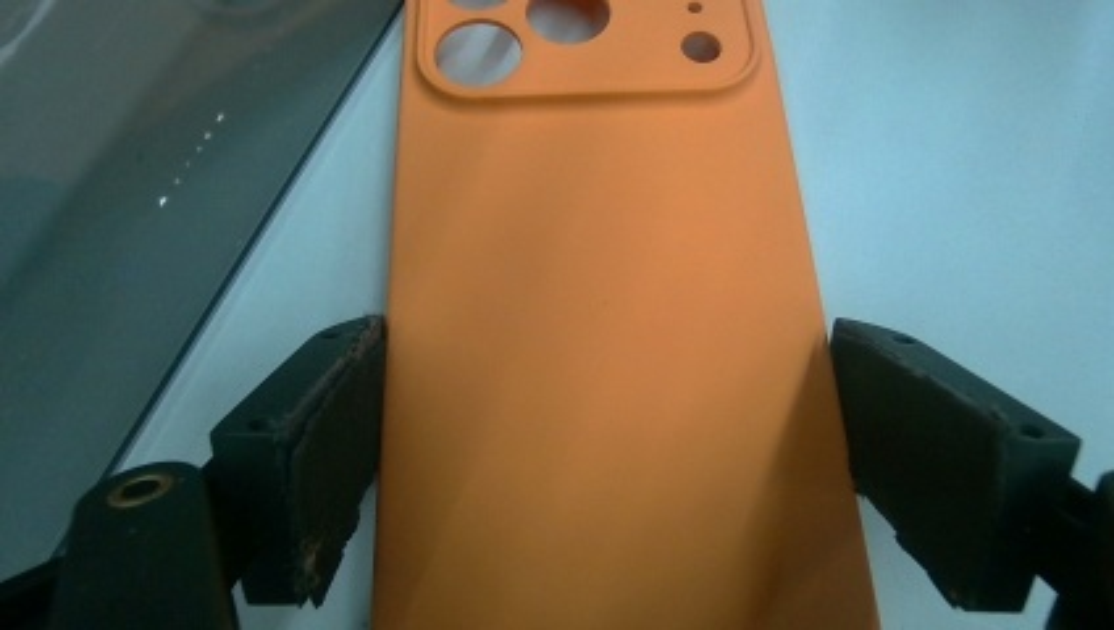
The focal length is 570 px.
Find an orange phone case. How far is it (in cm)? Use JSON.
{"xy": [616, 492], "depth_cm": 7.8}
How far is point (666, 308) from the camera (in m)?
0.087
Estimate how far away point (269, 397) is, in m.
0.065
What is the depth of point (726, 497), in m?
0.078
